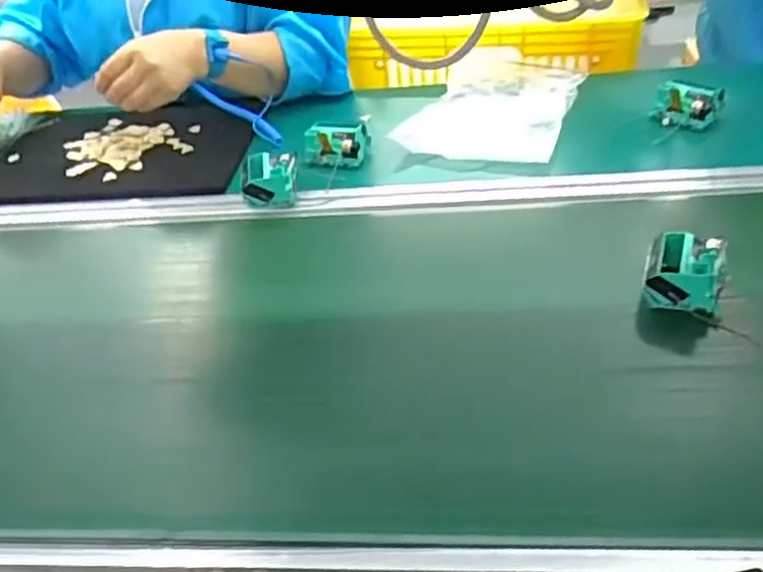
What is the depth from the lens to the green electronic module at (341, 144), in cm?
83.4
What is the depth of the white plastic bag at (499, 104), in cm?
94.1
